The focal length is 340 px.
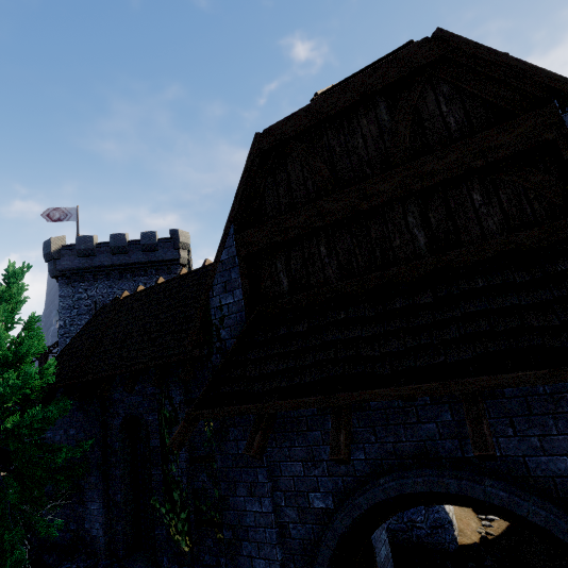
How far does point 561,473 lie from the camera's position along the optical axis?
3.28 meters

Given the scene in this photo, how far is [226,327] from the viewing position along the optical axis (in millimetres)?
5576

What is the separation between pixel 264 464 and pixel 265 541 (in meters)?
0.97

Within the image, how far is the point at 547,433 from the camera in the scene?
11.0ft

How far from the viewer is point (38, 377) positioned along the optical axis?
397 inches

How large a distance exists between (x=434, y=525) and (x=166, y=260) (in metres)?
27.0

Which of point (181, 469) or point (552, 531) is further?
point (181, 469)

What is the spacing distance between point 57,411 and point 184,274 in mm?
5530

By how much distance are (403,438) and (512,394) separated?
4.20 feet

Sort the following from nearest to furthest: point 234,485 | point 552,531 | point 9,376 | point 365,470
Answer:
1. point 552,531
2. point 365,470
3. point 234,485
4. point 9,376

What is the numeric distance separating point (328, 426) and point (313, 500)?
970 mm

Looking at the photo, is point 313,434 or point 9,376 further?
point 9,376

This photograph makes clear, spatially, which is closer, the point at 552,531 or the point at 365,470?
the point at 552,531

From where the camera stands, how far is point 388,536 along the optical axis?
11.4 m

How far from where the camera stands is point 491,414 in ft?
11.8

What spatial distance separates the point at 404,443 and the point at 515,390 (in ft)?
4.39

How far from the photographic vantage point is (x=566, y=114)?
134 inches

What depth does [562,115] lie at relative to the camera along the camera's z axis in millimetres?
3432

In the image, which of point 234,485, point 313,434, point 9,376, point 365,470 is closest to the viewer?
point 365,470

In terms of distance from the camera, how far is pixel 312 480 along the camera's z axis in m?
4.61

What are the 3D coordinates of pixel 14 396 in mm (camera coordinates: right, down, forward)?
(-7546, 3115, 9922)

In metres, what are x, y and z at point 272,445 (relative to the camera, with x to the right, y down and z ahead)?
(-0.15, 2.27, 4.97)

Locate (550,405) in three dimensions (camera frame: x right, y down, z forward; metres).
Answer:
(2.63, 1.19, 3.36)
